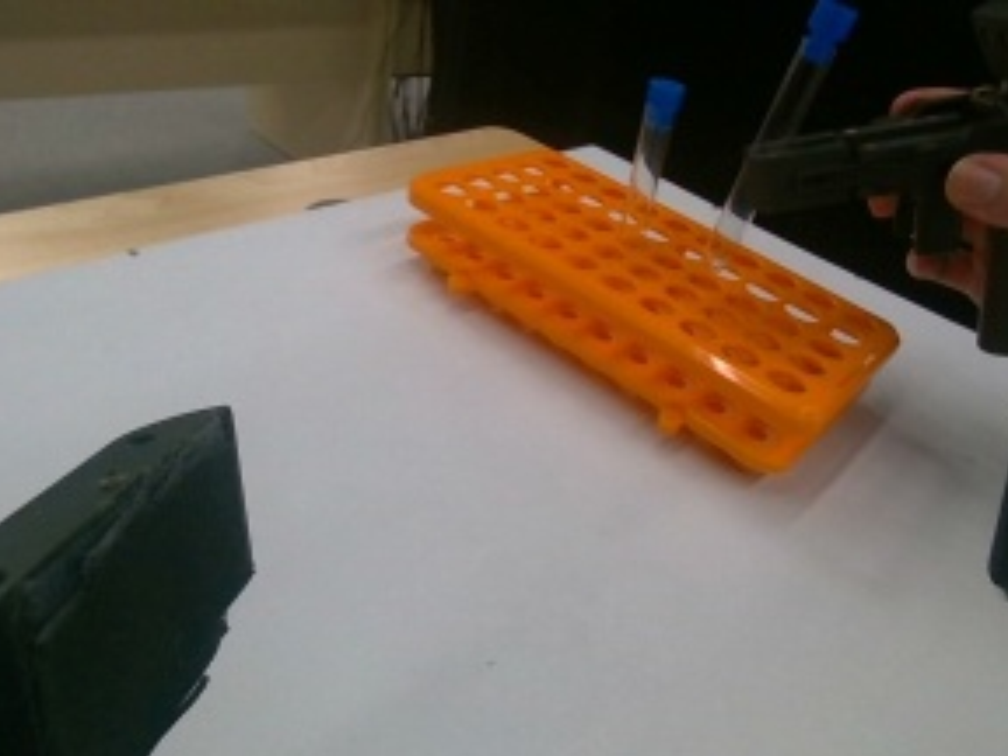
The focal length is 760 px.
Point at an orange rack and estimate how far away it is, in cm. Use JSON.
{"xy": [715, 337], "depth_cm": 33.9}
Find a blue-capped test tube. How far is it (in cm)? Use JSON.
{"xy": [666, 92], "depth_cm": 35.0}
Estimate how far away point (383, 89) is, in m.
1.785
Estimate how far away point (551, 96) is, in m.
1.426
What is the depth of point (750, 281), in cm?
39.2
